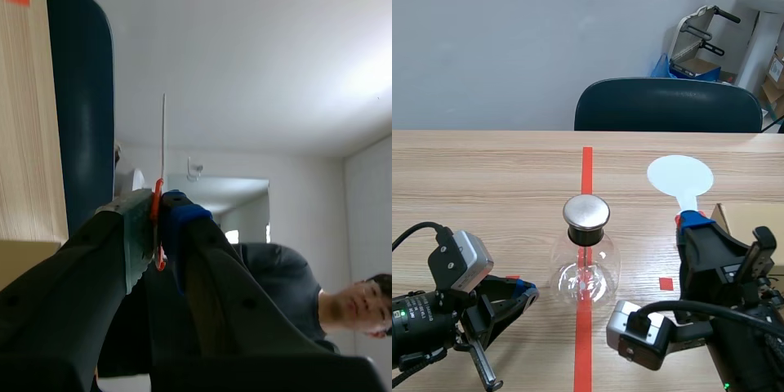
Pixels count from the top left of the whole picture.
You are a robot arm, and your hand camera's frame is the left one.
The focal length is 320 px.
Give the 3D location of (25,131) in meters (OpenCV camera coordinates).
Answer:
(-0.211, -0.079, 0.386)

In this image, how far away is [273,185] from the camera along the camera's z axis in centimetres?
293.8

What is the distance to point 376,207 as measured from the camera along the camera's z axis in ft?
8.30

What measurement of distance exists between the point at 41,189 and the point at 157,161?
2.50 metres

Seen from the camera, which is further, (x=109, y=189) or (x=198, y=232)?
(x=109, y=189)

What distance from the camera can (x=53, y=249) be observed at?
21.4cm

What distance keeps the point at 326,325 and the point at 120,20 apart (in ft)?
4.81

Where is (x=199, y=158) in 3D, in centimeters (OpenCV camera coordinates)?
(3.3, -34.1, 294.3)

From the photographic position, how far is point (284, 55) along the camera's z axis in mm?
1594

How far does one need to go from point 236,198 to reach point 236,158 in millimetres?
454

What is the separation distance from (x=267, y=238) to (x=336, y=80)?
1.51 metres

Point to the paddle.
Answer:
(163, 139)

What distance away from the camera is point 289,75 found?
1.77 m

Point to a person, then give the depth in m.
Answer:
(367, 306), 0.973 m

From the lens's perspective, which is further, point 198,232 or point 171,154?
point 171,154

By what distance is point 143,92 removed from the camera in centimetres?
200.1

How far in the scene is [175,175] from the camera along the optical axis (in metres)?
2.96

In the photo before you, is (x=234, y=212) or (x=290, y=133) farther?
(x=234, y=212)

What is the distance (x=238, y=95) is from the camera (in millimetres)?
2005
